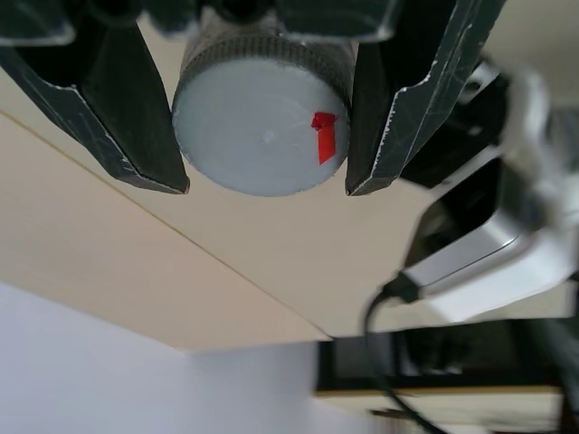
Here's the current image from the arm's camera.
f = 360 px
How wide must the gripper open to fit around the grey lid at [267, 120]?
4.1 cm
